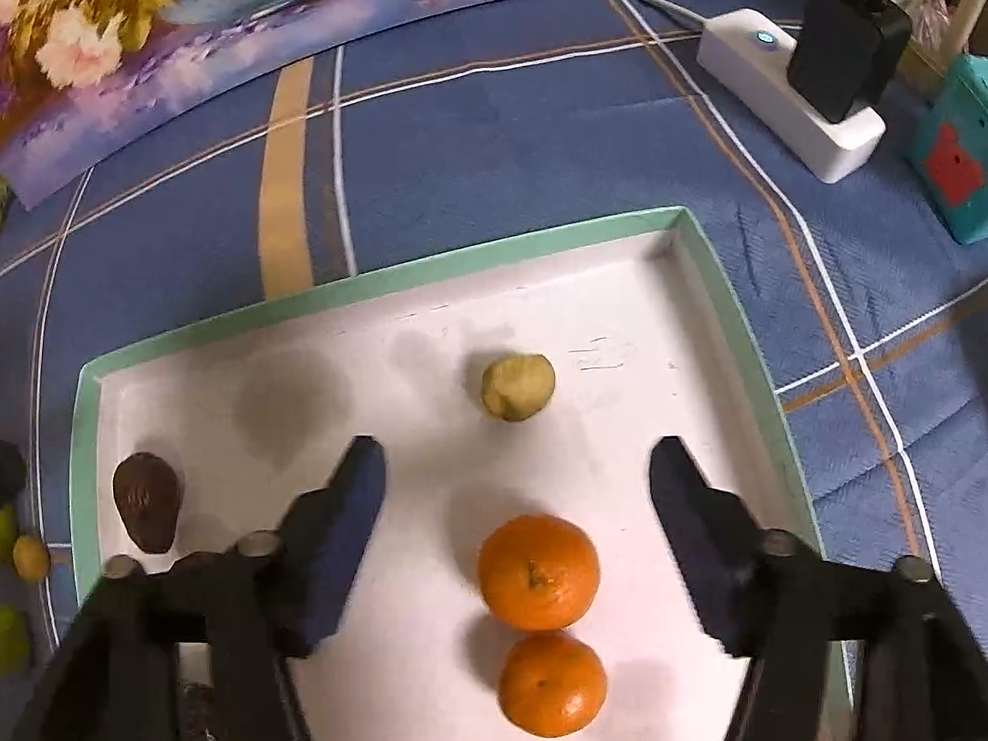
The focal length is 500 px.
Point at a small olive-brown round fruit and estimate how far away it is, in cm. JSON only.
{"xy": [517, 387], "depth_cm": 16.8}
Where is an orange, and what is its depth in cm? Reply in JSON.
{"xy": [540, 575], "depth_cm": 13.1}
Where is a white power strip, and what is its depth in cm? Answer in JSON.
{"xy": [745, 50], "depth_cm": 22.9}
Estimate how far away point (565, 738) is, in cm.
13.1
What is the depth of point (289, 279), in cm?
21.5
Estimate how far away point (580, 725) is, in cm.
11.5
